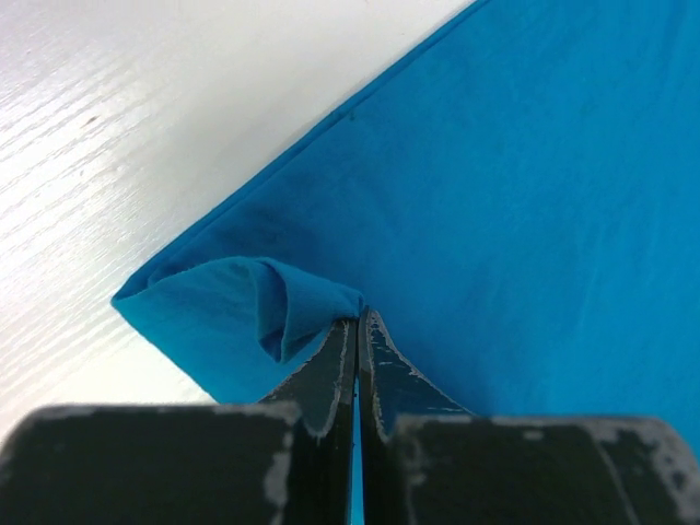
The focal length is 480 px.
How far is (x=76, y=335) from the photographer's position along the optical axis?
0.170m

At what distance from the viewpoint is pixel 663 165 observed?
25.8cm

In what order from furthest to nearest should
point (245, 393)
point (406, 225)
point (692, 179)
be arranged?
point (692, 179) > point (406, 225) > point (245, 393)

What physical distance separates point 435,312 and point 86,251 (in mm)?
146

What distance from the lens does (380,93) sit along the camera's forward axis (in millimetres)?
192

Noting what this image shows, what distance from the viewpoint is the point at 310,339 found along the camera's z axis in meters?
0.150

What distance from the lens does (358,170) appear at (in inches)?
7.69

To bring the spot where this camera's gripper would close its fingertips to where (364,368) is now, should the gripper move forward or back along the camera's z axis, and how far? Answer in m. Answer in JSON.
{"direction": "back", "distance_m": 0.052}

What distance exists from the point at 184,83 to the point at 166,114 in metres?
0.012

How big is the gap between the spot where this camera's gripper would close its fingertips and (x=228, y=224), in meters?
0.067

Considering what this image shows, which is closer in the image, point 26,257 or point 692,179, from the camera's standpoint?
point 26,257

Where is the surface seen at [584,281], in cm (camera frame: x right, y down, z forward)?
(12.8, 1.0, 25.4)

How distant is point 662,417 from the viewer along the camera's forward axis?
1.003 feet

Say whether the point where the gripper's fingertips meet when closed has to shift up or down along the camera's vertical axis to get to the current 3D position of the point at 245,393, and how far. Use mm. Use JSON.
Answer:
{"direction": "down", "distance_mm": 33}

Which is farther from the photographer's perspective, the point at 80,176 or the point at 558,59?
the point at 558,59

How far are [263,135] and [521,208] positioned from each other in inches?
5.05

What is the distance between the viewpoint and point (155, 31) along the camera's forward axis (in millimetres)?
160

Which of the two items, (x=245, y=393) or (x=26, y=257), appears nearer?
(x=26, y=257)

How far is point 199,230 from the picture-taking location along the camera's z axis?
17.8cm

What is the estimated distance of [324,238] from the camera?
7.72 inches

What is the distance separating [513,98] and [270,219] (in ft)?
0.408

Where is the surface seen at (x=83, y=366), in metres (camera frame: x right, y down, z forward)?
(-0.096, 0.038, 0.173)

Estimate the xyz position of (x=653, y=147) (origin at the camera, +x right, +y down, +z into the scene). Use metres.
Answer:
(0.166, -0.063, 0.253)

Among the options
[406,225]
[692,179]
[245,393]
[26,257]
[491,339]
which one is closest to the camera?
[26,257]

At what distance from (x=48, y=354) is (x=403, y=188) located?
14.8 centimetres

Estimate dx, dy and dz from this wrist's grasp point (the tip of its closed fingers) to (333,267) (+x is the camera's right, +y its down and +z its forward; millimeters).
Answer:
(-10, -17, 51)

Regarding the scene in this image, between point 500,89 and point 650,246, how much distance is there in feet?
0.456
